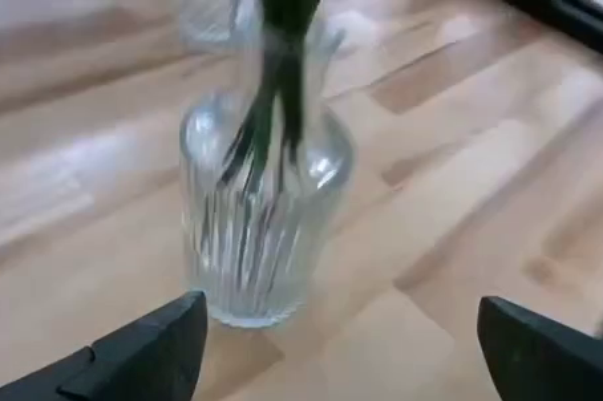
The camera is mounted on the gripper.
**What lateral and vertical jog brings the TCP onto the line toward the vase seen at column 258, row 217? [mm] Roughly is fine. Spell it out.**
Twenty-eight millimetres to the left, then thirteen millimetres up

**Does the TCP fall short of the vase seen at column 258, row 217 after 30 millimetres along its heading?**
Yes

